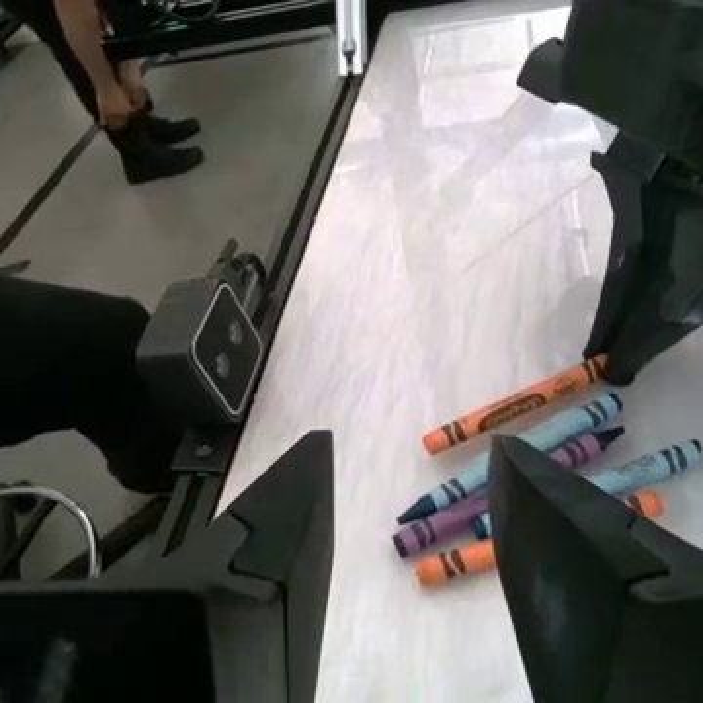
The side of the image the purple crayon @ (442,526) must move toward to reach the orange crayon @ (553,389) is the right.
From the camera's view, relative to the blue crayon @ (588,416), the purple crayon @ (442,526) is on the left.
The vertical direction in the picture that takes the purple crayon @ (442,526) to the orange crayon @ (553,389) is up.
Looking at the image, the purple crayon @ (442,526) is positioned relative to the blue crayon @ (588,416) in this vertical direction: down.
